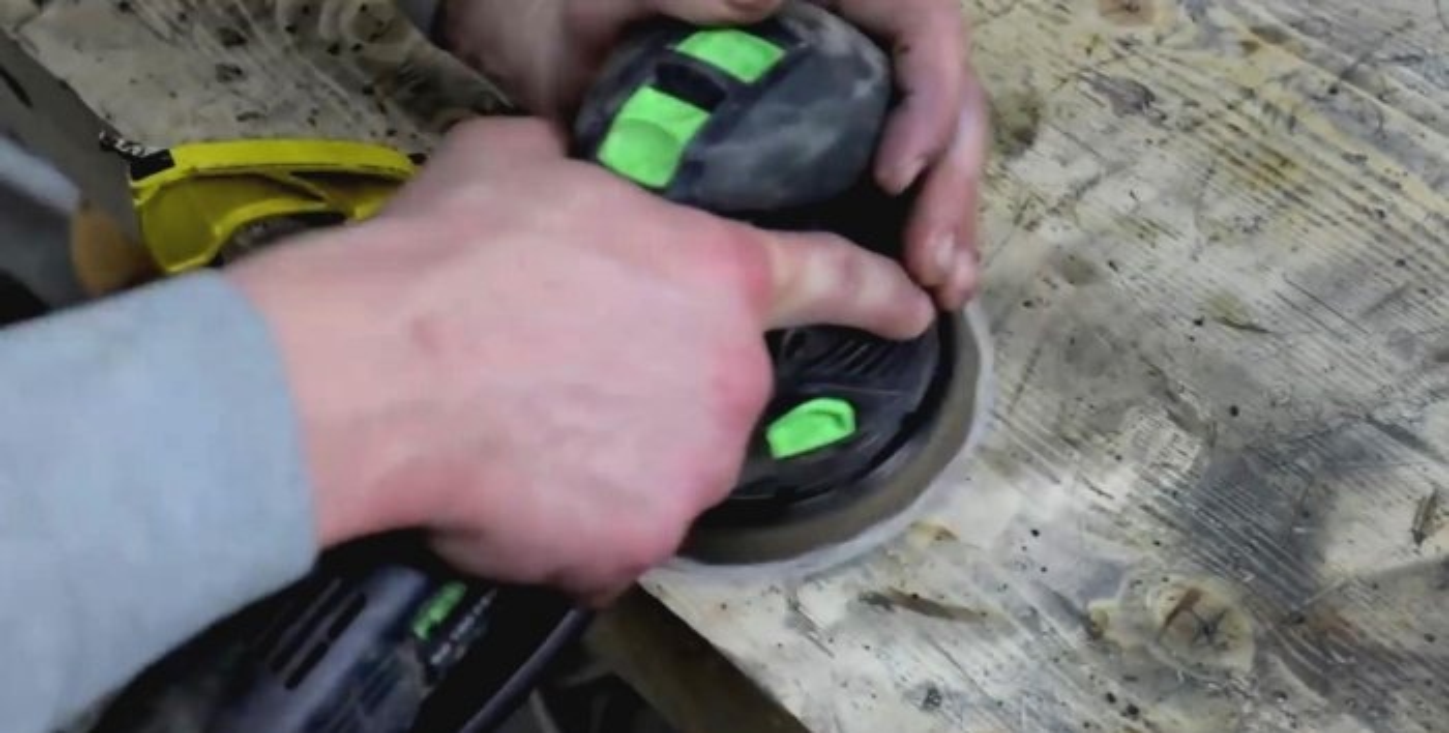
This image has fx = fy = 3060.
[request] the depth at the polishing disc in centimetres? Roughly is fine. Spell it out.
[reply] ninety-five centimetres
